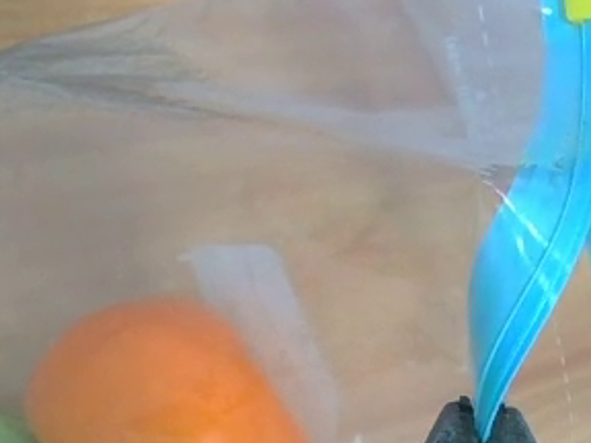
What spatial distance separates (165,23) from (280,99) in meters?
0.05

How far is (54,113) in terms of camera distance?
362 mm

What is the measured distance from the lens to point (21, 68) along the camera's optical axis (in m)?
0.36

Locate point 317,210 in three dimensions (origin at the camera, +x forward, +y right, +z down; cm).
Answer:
(38.4, 1.0, -0.4)

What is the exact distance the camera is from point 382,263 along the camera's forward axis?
38.6 centimetres

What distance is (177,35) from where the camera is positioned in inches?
15.32

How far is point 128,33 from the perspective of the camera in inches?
15.03

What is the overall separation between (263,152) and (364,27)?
0.273 feet

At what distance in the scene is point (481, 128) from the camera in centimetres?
42.2

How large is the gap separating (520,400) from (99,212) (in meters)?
0.19

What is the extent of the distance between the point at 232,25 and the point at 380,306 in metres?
0.13

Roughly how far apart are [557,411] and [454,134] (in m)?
0.14

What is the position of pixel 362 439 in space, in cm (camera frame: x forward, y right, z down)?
(35.7, 2.7, 8.9)

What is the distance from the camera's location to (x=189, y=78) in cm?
38.5

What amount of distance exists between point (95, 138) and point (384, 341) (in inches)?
5.40

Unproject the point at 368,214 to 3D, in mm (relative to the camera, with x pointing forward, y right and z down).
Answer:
(391, 33, -3)

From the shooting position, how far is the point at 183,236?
14.24 inches

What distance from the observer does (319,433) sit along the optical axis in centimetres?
35.2
